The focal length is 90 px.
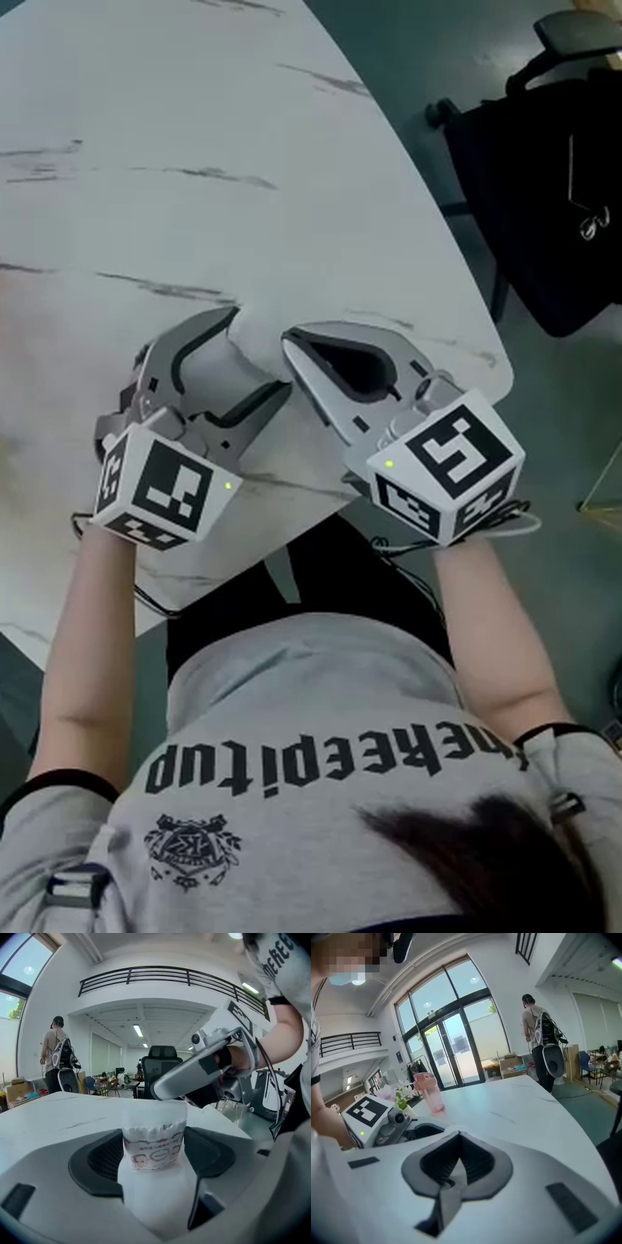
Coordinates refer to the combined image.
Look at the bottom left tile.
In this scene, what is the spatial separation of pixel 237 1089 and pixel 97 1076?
13.204 feet

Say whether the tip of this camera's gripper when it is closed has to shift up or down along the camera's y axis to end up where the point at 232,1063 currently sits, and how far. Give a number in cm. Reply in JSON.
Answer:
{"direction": "up", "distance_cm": 8.3}

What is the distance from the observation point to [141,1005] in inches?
67.28

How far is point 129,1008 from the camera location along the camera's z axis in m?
1.941

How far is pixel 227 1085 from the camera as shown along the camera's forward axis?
0.373 feet

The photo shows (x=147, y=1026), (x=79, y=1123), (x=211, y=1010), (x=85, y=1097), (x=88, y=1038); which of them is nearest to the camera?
(x=79, y=1123)

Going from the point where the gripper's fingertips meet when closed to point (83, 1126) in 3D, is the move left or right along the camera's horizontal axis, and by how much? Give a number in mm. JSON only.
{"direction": "left", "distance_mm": 171}

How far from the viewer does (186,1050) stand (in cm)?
506.7

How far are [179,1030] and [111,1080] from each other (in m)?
3.525

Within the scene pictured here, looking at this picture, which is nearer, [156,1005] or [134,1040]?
[156,1005]

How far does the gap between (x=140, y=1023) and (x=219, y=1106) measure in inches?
138.12

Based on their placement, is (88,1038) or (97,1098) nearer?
(97,1098)

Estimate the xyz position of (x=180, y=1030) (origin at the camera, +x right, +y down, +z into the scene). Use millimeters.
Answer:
(1058, -2416, 3351)

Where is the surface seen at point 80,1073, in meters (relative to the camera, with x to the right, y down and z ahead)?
(-2.190, -0.422, 2.208)

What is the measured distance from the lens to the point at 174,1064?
1054mm

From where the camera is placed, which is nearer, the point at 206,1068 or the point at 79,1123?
the point at 206,1068

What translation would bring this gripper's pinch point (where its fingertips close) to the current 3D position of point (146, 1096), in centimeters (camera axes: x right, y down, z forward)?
(-11.1, 4.0, 96.7)

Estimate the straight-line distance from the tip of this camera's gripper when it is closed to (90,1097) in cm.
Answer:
34.9

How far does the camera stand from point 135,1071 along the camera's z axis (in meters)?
5.030

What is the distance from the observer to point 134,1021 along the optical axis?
2621mm

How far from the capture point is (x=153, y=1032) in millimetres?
3766

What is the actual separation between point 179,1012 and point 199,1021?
75.4cm

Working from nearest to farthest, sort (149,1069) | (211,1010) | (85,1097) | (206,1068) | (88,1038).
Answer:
(206,1068)
(85,1097)
(149,1069)
(211,1010)
(88,1038)

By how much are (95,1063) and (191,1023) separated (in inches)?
151.19

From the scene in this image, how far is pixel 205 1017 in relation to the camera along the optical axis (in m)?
2.049

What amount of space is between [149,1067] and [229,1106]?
7.849ft

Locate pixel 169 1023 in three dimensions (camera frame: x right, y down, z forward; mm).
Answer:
(512, -2314, 2800)
